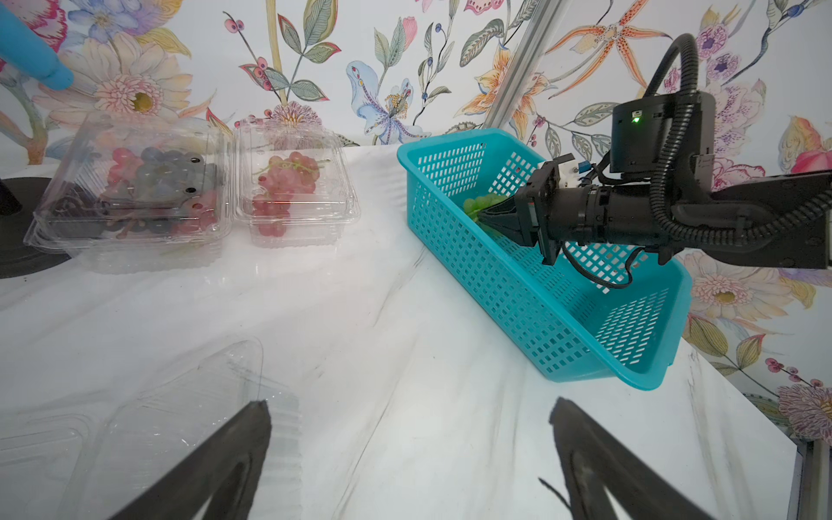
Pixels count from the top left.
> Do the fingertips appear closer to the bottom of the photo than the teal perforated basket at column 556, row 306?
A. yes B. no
A.
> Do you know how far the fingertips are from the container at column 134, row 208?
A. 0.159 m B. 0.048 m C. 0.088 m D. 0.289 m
D.
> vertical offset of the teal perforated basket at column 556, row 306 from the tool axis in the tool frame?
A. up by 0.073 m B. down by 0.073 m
B.
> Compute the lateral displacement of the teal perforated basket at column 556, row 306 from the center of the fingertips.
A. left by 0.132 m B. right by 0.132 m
B.
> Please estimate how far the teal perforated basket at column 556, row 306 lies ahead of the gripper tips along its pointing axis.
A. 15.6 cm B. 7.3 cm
A.
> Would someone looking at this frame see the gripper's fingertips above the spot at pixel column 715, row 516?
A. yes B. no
A.
